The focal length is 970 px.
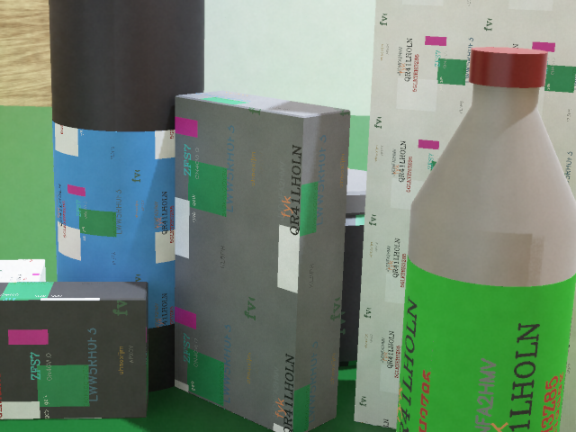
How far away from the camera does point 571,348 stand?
1.617 feet

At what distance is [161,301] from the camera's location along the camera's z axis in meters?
0.56

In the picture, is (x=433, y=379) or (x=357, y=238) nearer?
(x=433, y=379)

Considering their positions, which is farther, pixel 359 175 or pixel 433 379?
pixel 359 175

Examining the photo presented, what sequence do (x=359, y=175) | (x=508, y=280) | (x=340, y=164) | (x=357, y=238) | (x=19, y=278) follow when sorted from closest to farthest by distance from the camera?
(x=508, y=280) < (x=340, y=164) < (x=357, y=238) < (x=359, y=175) < (x=19, y=278)

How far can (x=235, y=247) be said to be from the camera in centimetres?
52.4

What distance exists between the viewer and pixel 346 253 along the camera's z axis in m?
0.59

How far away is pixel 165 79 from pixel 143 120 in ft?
0.08

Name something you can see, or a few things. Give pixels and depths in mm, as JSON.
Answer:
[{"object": "bottle", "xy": [490, 265], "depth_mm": 373}]

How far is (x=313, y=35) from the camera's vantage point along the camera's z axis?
3.67 meters

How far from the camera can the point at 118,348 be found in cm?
52.7

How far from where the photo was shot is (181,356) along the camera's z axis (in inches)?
22.45

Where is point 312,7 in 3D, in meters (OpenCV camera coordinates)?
(0.093, -0.782, 3.647)

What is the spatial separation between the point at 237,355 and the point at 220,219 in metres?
0.08

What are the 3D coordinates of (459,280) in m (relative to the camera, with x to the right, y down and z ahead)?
(0.067, 0.025, 0.379)

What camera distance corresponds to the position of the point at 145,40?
0.52 m

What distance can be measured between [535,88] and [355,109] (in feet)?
10.77

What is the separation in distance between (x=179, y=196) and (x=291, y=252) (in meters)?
0.09
